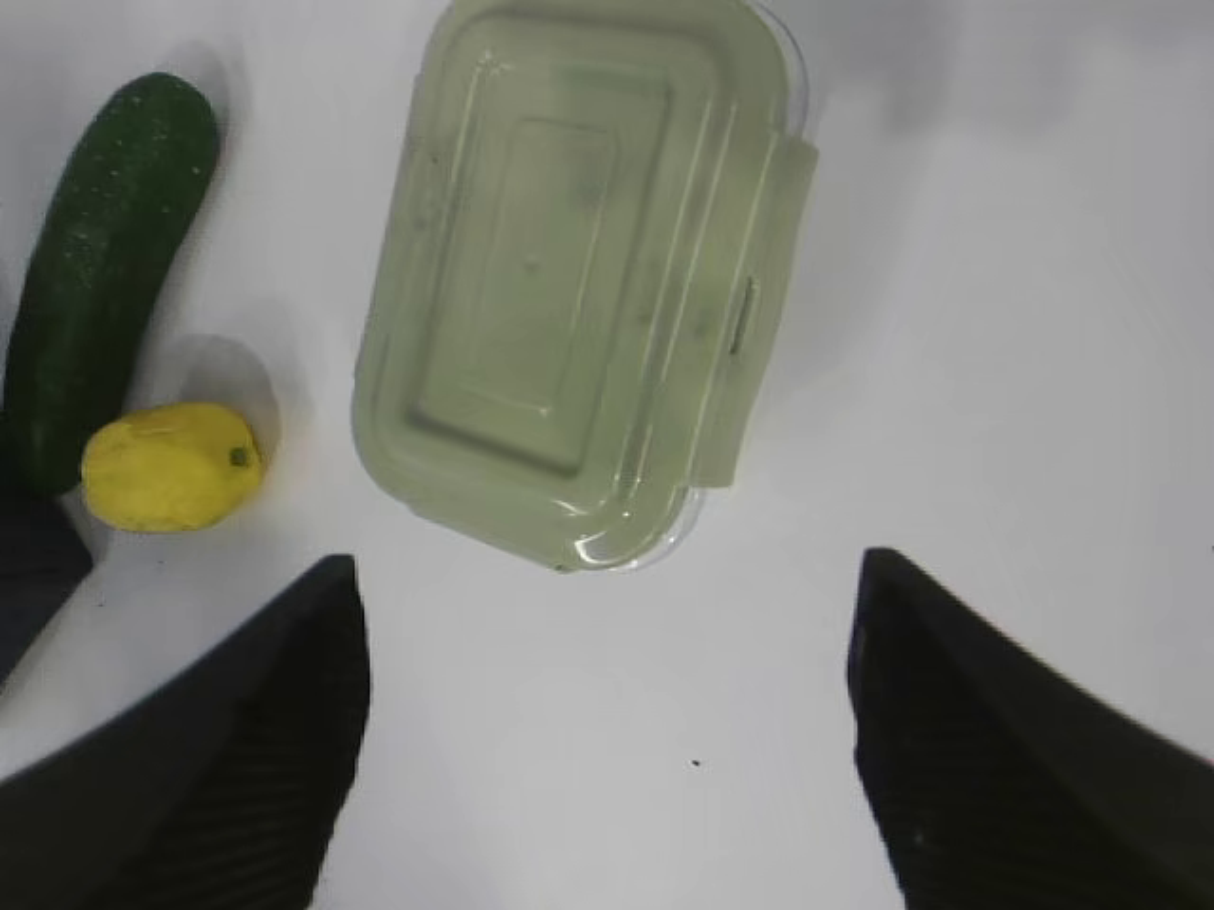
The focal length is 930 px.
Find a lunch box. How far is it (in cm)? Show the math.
Position in the image: (579, 285)
Endpoints: (386, 229), (781, 312)
Span in the image = √((781 - 386)² + (312 - 229)²) = 404 px
Actual span ≈ 10.5 cm
Distance from the camera = focal length · actual span / span in the image = 930 · 10.5 / 404 = 24.2 cm
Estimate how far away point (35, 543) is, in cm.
36.5
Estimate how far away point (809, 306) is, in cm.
25.6
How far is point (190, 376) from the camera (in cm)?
35.9
